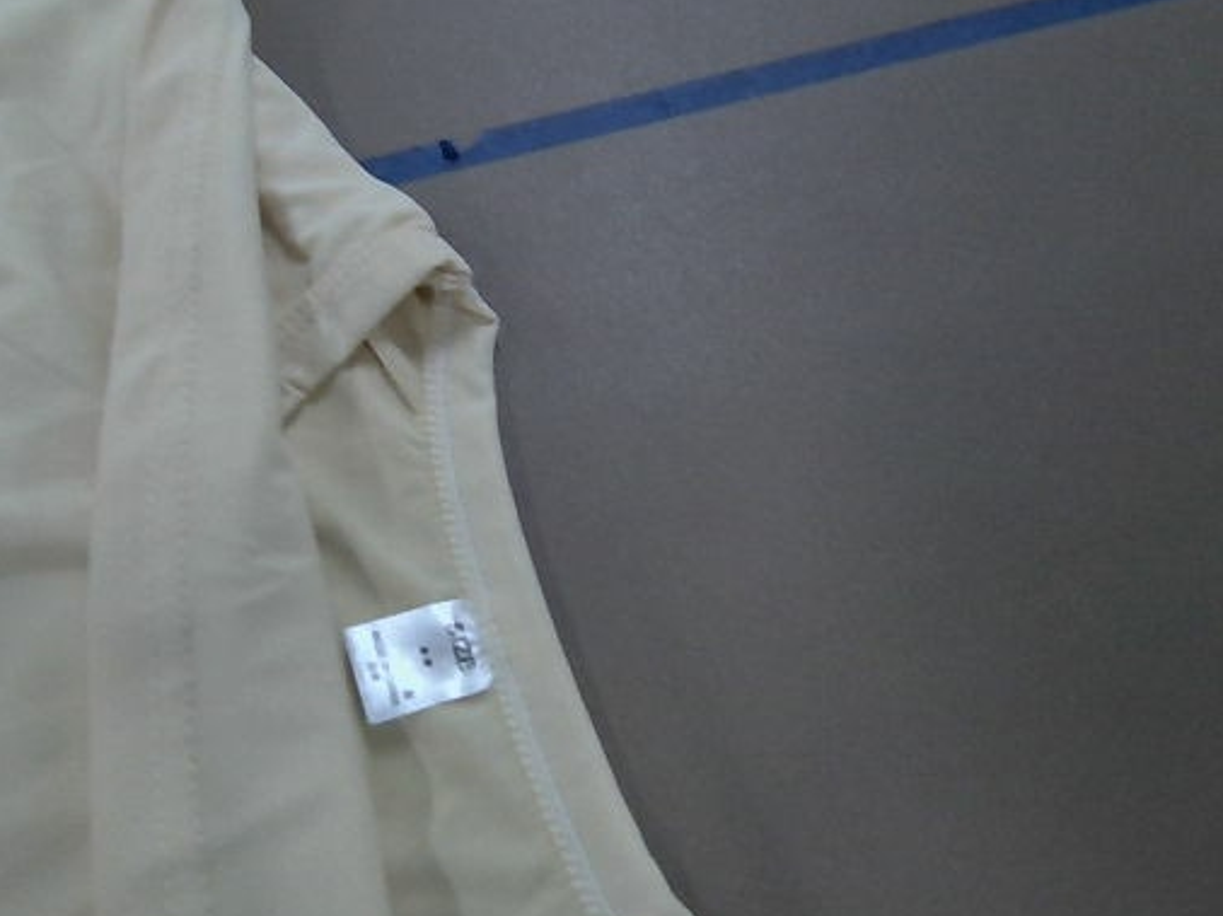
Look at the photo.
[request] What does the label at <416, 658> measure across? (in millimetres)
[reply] 25
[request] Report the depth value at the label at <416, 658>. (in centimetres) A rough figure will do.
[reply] 22
